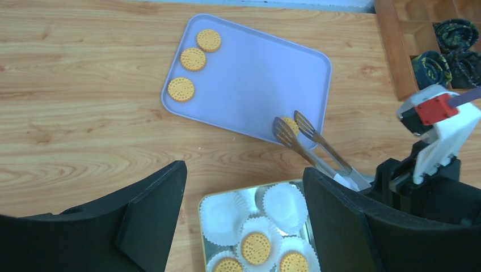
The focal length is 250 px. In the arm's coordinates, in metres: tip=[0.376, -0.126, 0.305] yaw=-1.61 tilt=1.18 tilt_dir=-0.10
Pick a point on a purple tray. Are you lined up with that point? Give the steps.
Purple tray: at (262, 79)
Where the gripper would land if lowered vertically: (217, 196)
Error right in the picture ≈ 0.077 m
Error up in the picture ≈ 0.231 m
Picture right, in the arm's axes = (cos(yaw), sin(yaw)) = (cos(-1.61), sin(-1.61)) = (-0.039, -0.999)
Picture up, in the arm's axes = (-sin(yaw), cos(yaw)) = (0.999, -0.039)
Move = error right × picture right + error up × picture up = 0.077 × (-0.039, -0.999) + 0.231 × (0.999, -0.039) = (0.228, -0.086) m
Target = tip + move = (0.376, -0.126) + (0.228, -0.086) = (0.604, -0.212) m
Distance to move = √(0.228² + (-0.086)²) = 0.244 m
Lined up (within 0.02 m)? 0.244 ≥ 0.02, so no
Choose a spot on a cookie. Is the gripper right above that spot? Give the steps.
Cookie: at (193, 56)
Where the gripper would land if lowered vertically: (217, 196)
Error right in the picture ≈ -0.062 m
Error up in the picture ≈ 0.259 m
Picture right, in the arm's axes = (cos(yaw), sin(yaw)) = (cos(-1.61), sin(-1.61)) = (-0.039, -0.999)
Picture up, in the arm's axes = (-sin(yaw), cos(yaw)) = (0.999, -0.039)
Move = error right × picture right + error up × picture up = -0.062 × (-0.039, -0.999) + 0.259 × (0.999, -0.039) = (0.261, 0.052) m
Target = tip + move = (0.376, -0.126) + (0.261, 0.052) = (0.637, -0.074) m
Distance to move = √(0.261² + 0.052²) = 0.266 m
Lined up (within 0.02 m)? 0.266 ≥ 0.02, so no
